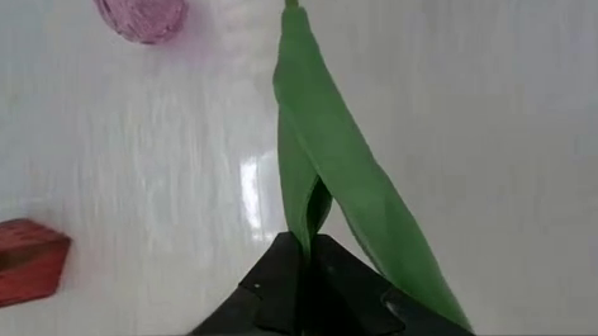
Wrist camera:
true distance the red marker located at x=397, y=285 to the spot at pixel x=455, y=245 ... no red marker in view
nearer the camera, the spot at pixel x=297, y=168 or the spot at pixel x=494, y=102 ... the spot at pixel x=297, y=168
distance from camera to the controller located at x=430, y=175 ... no controller in this image
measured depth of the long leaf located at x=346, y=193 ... 10 cm
